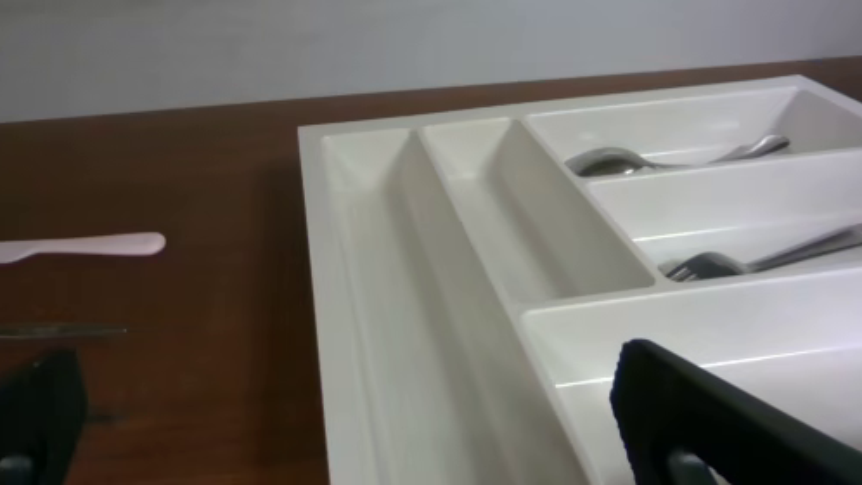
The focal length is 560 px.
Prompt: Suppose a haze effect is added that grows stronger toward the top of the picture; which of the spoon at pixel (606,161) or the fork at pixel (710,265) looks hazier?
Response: the spoon

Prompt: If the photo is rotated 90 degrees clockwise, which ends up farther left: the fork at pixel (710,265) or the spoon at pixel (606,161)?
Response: the fork

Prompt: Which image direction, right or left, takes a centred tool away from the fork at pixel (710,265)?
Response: left

